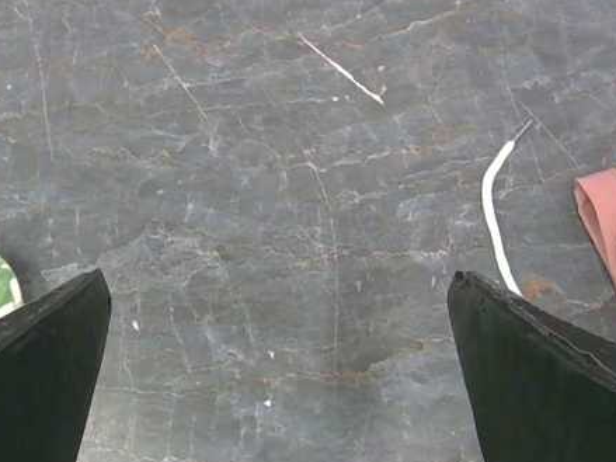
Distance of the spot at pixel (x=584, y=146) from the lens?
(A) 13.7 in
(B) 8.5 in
(A)
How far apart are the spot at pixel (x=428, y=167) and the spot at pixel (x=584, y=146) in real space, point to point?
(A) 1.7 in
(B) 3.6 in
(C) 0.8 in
(B)
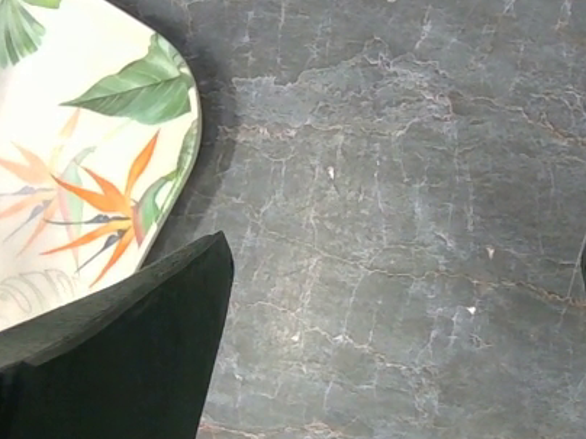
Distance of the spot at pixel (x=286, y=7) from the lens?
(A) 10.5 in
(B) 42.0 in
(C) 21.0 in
(A)
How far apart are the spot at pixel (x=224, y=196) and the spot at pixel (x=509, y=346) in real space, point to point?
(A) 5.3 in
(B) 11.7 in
(A)
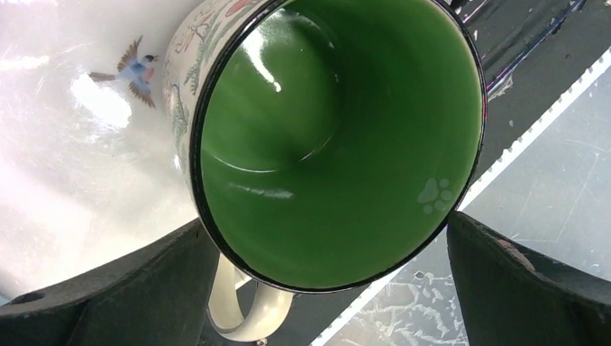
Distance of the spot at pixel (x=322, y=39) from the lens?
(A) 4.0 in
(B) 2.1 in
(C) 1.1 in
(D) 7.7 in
(D)
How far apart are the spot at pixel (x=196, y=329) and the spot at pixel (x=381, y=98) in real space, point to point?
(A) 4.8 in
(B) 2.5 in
(A)
